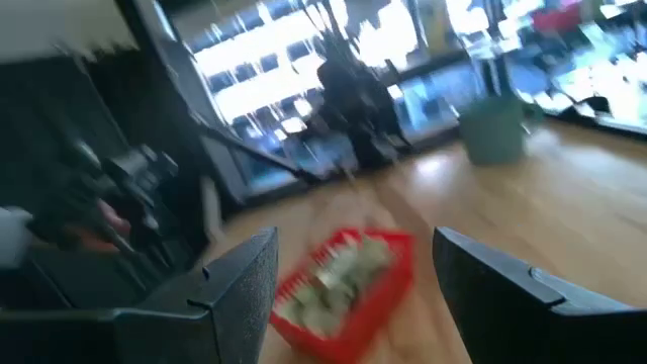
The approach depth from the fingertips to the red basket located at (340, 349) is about 0.108 metres.
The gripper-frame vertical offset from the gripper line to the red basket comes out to 0.166 metres down.
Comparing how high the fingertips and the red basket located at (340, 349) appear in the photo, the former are higher.
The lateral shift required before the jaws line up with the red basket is 0.001 metres to the left.
